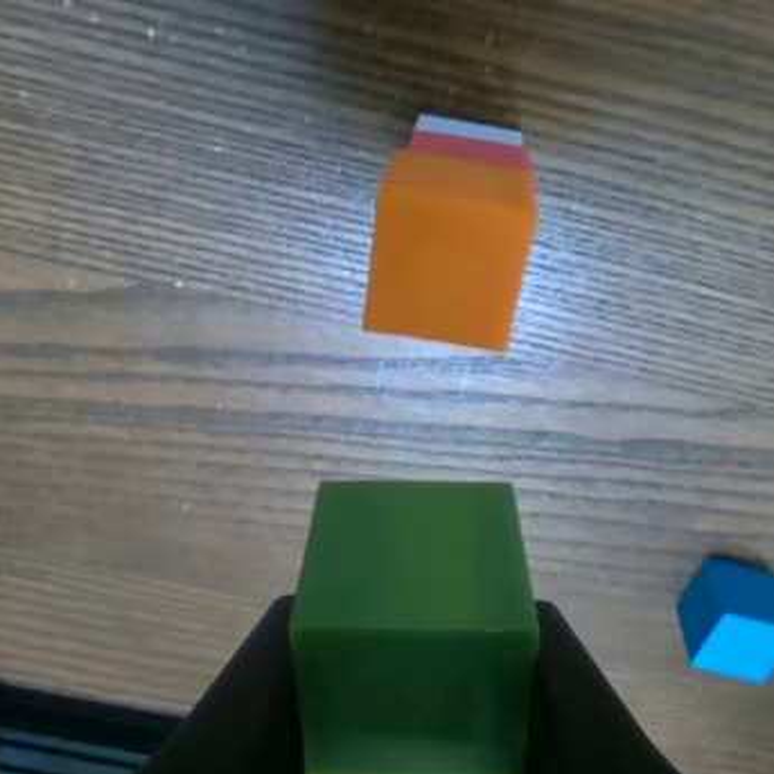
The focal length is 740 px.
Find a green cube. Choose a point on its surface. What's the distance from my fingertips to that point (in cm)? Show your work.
Where the fingertips would meet: at (416, 632), depth ≈ 9.8 cm
Green cube: at (416, 621), depth ≈ 7.6 cm
Forward = object depth - fingertip depth = 7.6 - 9.8 = -2.2 cm
Right of the fingertips ≈ 0.0 cm
Down from the fingertips ≈ -0.8 cm
Straight-line distance = √(forward² + right² + down²) = √((-2.2)² + 0.0² + (-0.8)²) = 2.3 cm
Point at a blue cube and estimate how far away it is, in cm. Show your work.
Pixel: (736, 619)
Opposite edges: (724, 673), (753, 566)
Apparent size = √((753 - 724)² + (673 - 566)²) = 111 px
True size ≈ 3.6 cm
Depth = focal length × true size / apparent size = 740 × 3.6 / 111 = 24.0 cm
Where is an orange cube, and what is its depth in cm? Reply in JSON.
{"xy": [454, 226], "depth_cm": 12.0}
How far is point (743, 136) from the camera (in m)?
0.180
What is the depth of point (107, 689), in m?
0.312
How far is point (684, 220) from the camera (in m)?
0.191
